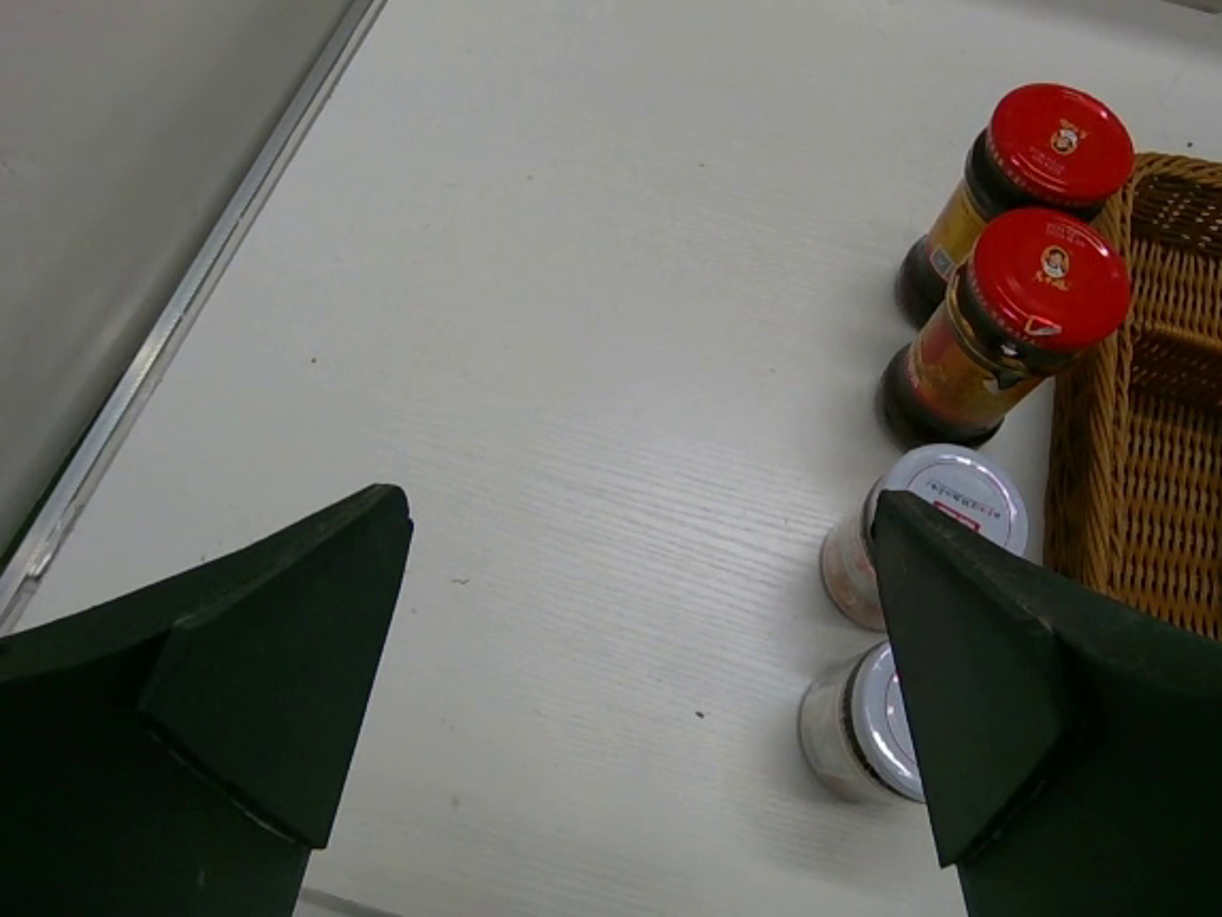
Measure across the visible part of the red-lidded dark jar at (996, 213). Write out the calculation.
Actual span ≈ 14.6 cm
Edges: (907, 312), (1099, 101)
Apparent span = √((1099 - 907)² + (312 - 101)²) = 285 px
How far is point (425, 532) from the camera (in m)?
0.405
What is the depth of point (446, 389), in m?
0.436
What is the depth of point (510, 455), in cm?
42.5
